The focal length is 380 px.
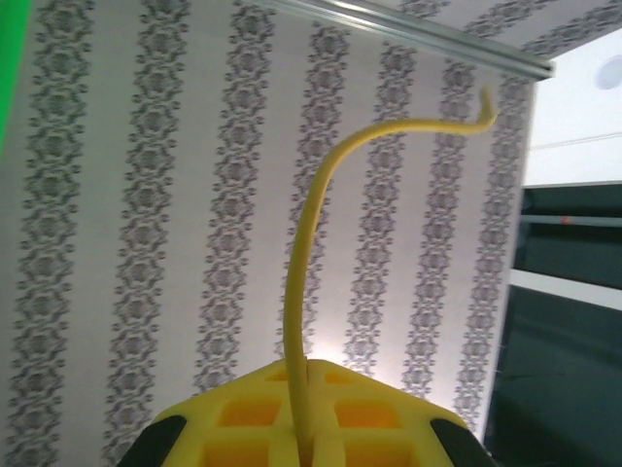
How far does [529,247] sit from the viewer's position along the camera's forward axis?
7.337 feet

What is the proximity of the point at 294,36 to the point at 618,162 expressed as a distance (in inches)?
70.98

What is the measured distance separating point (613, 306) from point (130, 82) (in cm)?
198.2

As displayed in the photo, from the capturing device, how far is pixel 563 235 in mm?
2043

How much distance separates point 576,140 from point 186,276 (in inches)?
82.08

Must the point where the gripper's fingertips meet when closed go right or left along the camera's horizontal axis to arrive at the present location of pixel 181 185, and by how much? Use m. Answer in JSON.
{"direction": "left", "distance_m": 0.198}

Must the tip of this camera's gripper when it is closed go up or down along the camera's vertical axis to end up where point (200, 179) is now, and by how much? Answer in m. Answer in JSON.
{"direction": "up", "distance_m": 0.127}

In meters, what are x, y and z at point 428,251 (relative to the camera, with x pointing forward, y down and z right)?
(0.756, 0.029, 0.244)

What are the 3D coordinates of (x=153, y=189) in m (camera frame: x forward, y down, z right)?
(0.598, -0.074, -0.238)

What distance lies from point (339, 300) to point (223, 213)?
0.26 m

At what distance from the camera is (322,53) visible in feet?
2.15

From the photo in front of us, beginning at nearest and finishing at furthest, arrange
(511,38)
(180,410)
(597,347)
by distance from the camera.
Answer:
(180,410) → (511,38) → (597,347)

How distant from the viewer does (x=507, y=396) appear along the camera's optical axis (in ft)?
7.22

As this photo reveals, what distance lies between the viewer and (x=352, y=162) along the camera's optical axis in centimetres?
69.2

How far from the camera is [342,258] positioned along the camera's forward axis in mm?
704

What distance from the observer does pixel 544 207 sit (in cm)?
216.9

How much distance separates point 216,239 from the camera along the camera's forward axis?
2.079 ft

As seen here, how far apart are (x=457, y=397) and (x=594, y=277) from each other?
5.036ft

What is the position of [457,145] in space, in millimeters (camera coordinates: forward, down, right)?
(753, -180, 302)

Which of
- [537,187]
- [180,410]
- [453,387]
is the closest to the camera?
[180,410]

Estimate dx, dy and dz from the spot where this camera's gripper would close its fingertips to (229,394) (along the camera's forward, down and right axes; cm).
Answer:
(-2.2, -0.5, -1.5)

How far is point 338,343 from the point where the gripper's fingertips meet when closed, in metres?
0.65

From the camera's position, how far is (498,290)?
2.684 ft

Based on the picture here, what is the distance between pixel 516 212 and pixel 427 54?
1.242 feet

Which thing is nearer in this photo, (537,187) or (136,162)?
(136,162)

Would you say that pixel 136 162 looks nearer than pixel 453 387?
Yes
